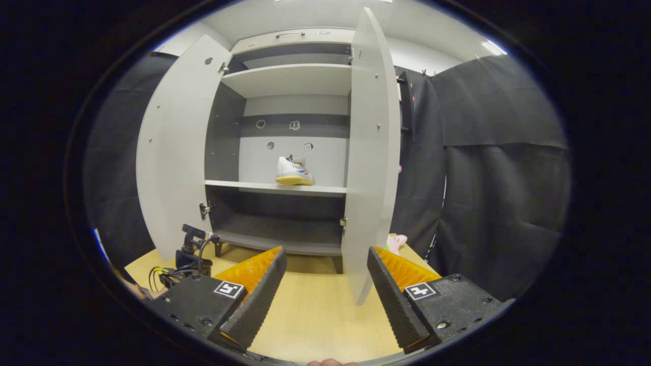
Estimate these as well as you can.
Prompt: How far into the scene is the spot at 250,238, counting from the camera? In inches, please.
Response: 18.9

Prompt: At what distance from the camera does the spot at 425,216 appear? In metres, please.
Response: 0.989

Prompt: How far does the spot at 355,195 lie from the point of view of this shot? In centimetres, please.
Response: 32.3

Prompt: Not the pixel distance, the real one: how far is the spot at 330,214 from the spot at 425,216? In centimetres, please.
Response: 74.6

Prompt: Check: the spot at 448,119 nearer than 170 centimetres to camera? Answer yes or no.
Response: yes

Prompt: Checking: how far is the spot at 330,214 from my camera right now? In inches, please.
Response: 28.4

